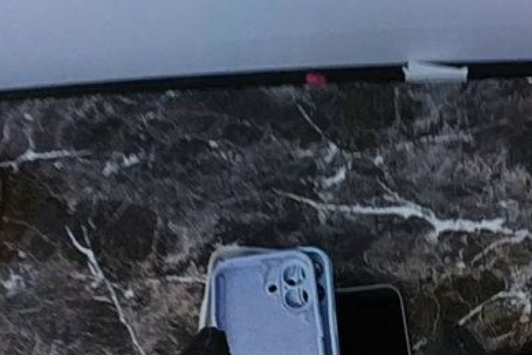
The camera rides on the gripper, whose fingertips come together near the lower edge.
Robot, how far are your fingertips from the lilac case seen at 266,306? Reply in plain English.
=> Distance from the fingertips to the lilac case seen at 266,306: 0.243 m.
Distance from the jaw tips to the black phone seen at 373,326 along the approach axis? Reply in plain English.
=> Moving straight along its axis, the tool tip reaches the level of the black phone seen at 373,326 after 0.157 m.
The black phone seen at 373,326 sideways from the fingers: how far? Reply in plain English.
=> Centering the tool tip on the black phone seen at 373,326 calls for a sideways translation of 0.030 m to the right.
